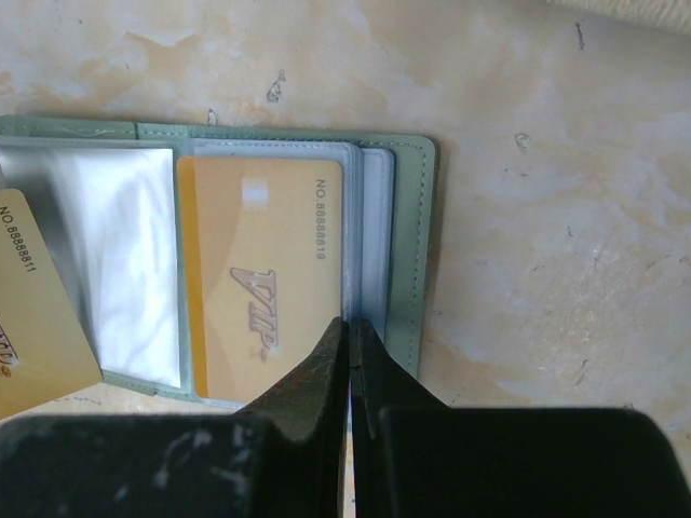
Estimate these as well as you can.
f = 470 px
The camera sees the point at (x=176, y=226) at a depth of 164 mm.
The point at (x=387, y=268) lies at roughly 149 mm from the camera.
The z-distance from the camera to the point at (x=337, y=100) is 148 mm.
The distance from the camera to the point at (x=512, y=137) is 136 mm.
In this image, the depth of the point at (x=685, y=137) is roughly 124 mm.
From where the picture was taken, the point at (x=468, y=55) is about 135 mm away.
